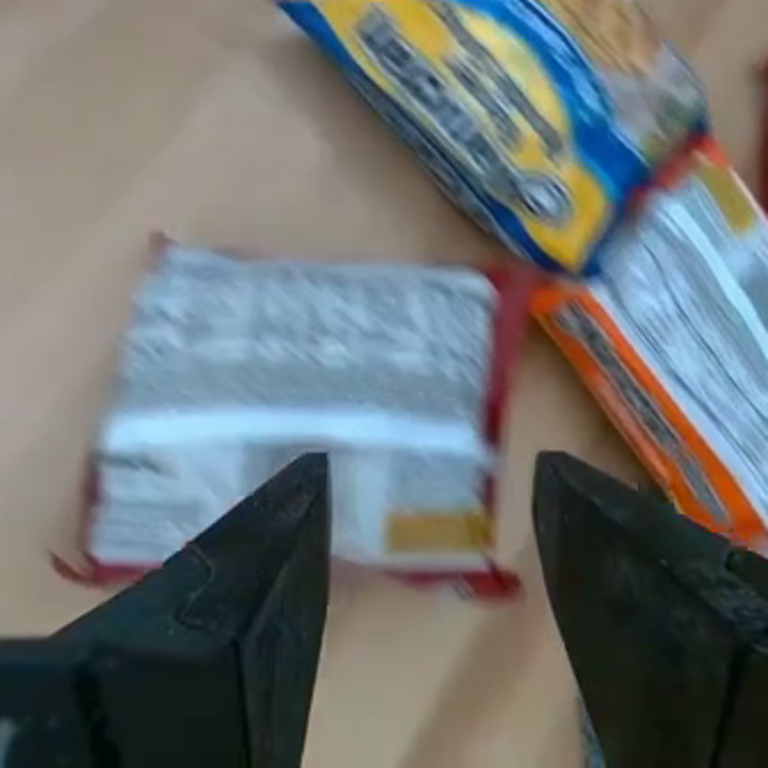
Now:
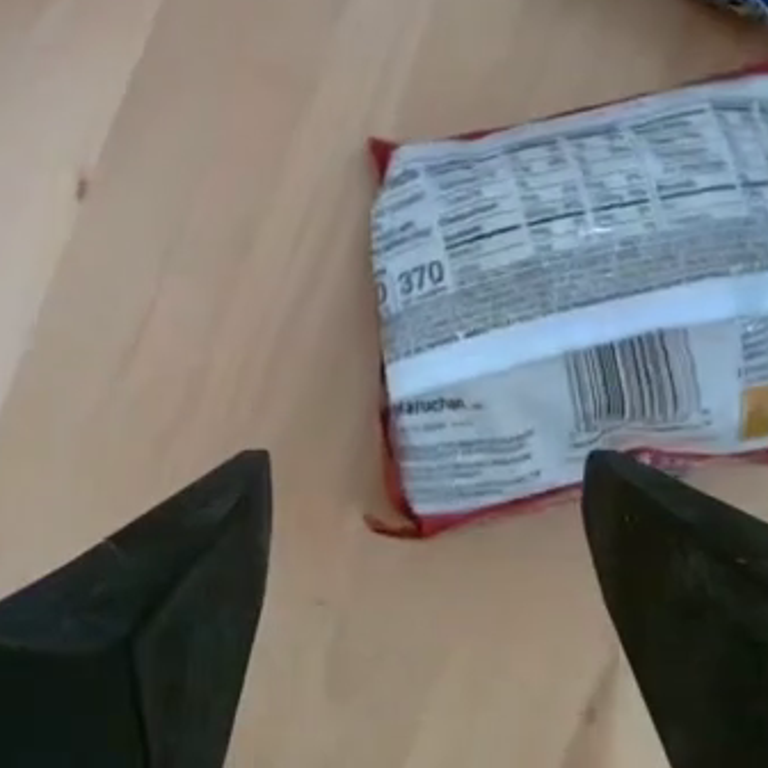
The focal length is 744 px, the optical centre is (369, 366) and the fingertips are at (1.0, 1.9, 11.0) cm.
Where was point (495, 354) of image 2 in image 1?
[195, 429]
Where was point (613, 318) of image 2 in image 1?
[296, 423]
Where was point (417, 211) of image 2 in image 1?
[169, 300]
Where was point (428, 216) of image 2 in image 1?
[176, 306]
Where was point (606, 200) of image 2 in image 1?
[317, 329]
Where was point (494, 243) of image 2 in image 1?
[220, 340]
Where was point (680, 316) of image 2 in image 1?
[349, 435]
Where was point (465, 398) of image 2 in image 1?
[160, 462]
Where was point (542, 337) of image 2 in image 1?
[236, 424]
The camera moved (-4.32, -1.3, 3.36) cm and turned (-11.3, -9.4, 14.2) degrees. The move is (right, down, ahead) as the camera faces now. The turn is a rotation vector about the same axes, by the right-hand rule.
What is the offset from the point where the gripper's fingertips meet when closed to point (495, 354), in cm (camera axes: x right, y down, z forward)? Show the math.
Match in image 1: (195, 429)
Lens distortion: small
Without the rotation = (195, 429) rotated by (11.3, 9.4, -14.2) degrees = (322, 308)
Disparity in x = 322 - 495 = -173 px
Pixels from centre = 322 - 369 = -47 px
Depth = (focal length * move right - pixels from centre * move ahead) / disparity = (744 * (-4.32) - (-47) * 3.36) / (-173) = (-3214.08 - (-157.92)) / (-173) = -3056.16 / (-173) = 17.7 cm
Right of the camera = (x - centre x) * depth / focal length = (495 - 369) * 17.7 / 744 = 3.0 cm
Down from the camera = (y - centre y) * depth / focal length = (354 - 366) * 17.7 / 744 = -0.3 cm
From the fingertips = (right, down, depth) - fingertips = (3.0, -0.3, 17.7) - (1.0, 1.9, 11.0) = (2.0, -2.2, 6.7) cm
Would closing now pinch that exact spot? no
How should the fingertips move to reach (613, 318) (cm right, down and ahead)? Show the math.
Match in image 1: (296, 423)
Lens distortion: small
Without the rotation = (296, 423) rotated by (11.3, 9.4, -14.2) degrees = (415, 278)
Disparity in x = 415 - 613 = -198 px
Pixels from centre = 415 - 369 = 46 px
Depth = (focal length * move right - pixels from centre * move ahead) / disparity = (744 * (-4.32) - 46 * 3.36) / (-198) = (-3214.08 - 154.56) / (-198) = -3368.64 / (-198) = 17.0 cm
Right of the camera = (x - centre x) * depth / focal length = (613 - 369) * 17.0 / 744 = 5.6 cm
Down from the camera = (y - centre y) * depth / focal length = (318 - 366) * 17.0 / 744 = -1.1 cm
From the fingertips = (right, down, depth) - fingertips = (5.6, -1.1, 17.0) - (1.0, 1.9, 11.0) = (4.6, -3.0, 6.0) cm
Would closing now pinch that exact spot? no
